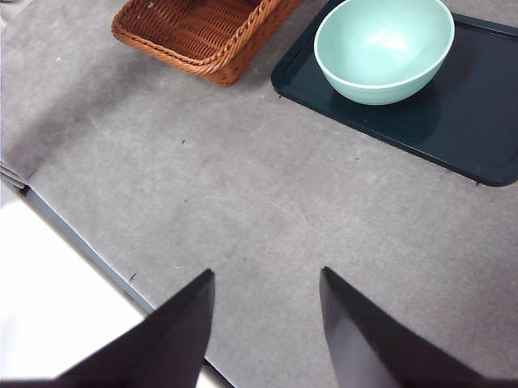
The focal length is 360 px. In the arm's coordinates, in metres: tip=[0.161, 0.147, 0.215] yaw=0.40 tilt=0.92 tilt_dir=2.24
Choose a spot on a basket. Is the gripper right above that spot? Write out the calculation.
Basket: pixel (209, 38)
Where the gripper would land: (345, 346)
Offset right in the picture: about -0.133 m
Offset up in the picture: about 0.367 m
Picture right, in the arm's axes = (cos(yaw), sin(yaw)) = (cos(0.40), sin(0.40)) = (0.921, 0.389)
Picture up, in the arm's axes = (-sin(yaw), cos(yaw)) = (-0.389, 0.921)
Move = offset right * picture right + offset up * picture up = -0.133 * (0.921, 0.389) + 0.367 * (-0.389, 0.921) = (-0.265, 0.286) m
Goal = tip + move = (0.161, 0.147) + (-0.265, 0.286) = (-0.104, 0.433) m
Length of the move = sqrt((-0.265)^2 + 0.286^2) = 0.390 m
Lined up (within 0.02 m)? 0.390 >= 0.02, so no
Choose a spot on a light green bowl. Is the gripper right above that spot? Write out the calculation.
Light green bowl: pixel (380, 48)
Where the gripper would land: (345, 346)
Offset right in the picture: about 0.068 m
Offset up in the picture: about 0.284 m
Picture right, in the arm's axes = (cos(yaw), sin(yaw)) = (cos(0.40), sin(0.40)) = (0.921, 0.389)
Picture up, in the arm's axes = (-sin(yaw), cos(yaw)) = (-0.389, 0.921)
Move = offset right * picture right + offset up * picture up = 0.068 * (0.921, 0.389) + 0.284 * (-0.389, 0.921) = (-0.048, 0.288) m
Goal = tip + move = (0.161, 0.147) + (-0.048, 0.288) = (0.113, 0.435) m
Length of the move = sqrt((-0.048)^2 + 0.288^2) = 0.292 m
Lined up (within 0.02 m)? 0.292 >= 0.02, so no
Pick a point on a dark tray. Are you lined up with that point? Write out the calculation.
Dark tray: pixel (457, 124)
Where the gripper would land: (345, 346)
Offset right in the picture: about 0.120 m
Offset up in the picture: about 0.183 m
Picture right, in the arm's axes = (cos(yaw), sin(yaw)) = (cos(0.40), sin(0.40)) = (0.921, 0.389)
Picture up, in the arm's axes = (-sin(yaw), cos(yaw)) = (-0.389, 0.921)
Move = offset right * picture right + offset up * picture up = 0.120 * (0.921, 0.389) + 0.183 * (-0.389, 0.921) = (0.039, 0.215) m
Goal = tip + move = (0.161, 0.147) + (0.039, 0.215) = (0.200, 0.362) m
Length of the move = sqrt(0.039^2 + 0.215^2) = 0.219 m
Lined up (within 0.02 m)? 0.219 >= 0.02, so no
